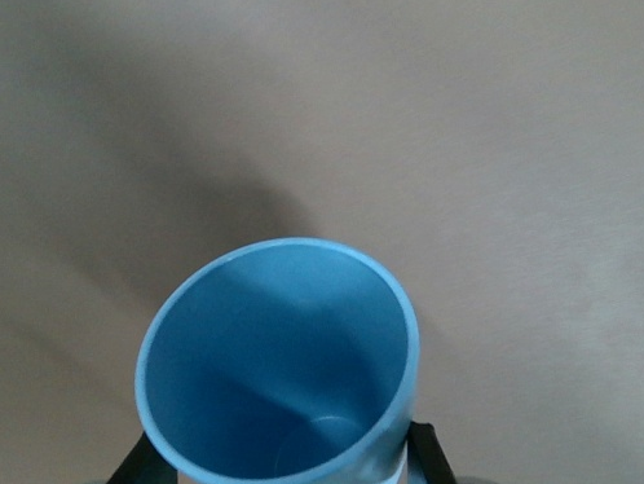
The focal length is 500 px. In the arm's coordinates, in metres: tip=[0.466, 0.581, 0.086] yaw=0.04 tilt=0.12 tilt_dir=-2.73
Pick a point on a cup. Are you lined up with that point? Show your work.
Cup: pixel (278, 359)
Going straight down, the gripper lands at: (290, 440)
Gap right in the image ≈ -0.006 m
Gap up in the image ≈ 0.022 m
Image right, in the arm's axes = (cos(yaw), sin(yaw)) = (cos(0.04), sin(0.04)) = (0.999, 0.040)
Image up, in the arm's axes = (-sin(yaw), cos(yaw)) = (-0.040, 0.999)
Move = gap right × image right + gap up × image up = -0.006 × (0.999, 0.040) + 0.022 × (-0.040, 0.999) = (-0.007, 0.022) m
New position = tip + move = (0.466, 0.581) + (-0.007, 0.022) = (0.459, 0.603) m
Distance to move = √((-0.007)² + 0.022²) = 0.023 m
Lined up (within 0.02 m)? 0.023 ≥ 0.02, so no
